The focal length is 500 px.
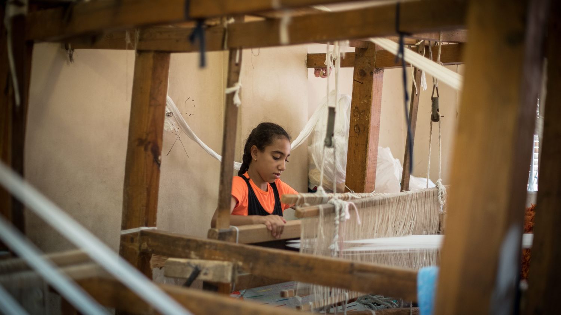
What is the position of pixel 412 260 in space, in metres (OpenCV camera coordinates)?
(0.70, 0.54, 2.65)

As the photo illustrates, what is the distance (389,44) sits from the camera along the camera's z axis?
6.33ft

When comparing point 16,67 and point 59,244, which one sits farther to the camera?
point 59,244

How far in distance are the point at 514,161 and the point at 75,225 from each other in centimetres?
105

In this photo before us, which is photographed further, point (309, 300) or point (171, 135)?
point (171, 135)

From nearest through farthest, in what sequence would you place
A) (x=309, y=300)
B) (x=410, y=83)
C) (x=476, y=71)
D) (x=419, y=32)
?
(x=476, y=71) → (x=419, y=32) → (x=309, y=300) → (x=410, y=83)

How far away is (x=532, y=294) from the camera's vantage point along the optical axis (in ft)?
4.71

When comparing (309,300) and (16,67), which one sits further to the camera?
(309,300)

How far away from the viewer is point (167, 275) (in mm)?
2055

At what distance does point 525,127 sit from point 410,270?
0.74 meters

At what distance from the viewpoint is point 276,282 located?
2951 mm

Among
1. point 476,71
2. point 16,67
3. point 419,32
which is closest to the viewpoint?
point 476,71

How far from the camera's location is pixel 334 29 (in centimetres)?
169

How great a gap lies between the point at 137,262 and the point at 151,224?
19 cm

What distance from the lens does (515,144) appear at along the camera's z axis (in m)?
1.04

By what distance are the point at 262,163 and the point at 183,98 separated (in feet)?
3.43

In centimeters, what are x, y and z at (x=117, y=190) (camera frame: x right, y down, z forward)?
(-116, 23, 358)

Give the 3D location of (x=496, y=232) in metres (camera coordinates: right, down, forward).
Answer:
(0.45, 0.16, 1.05)

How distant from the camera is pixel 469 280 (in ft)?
3.54

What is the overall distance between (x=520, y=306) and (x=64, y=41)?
2007mm

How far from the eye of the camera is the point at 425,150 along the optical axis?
6.18 m

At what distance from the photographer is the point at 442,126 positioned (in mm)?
5992

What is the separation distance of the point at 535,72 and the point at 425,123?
5.30 meters
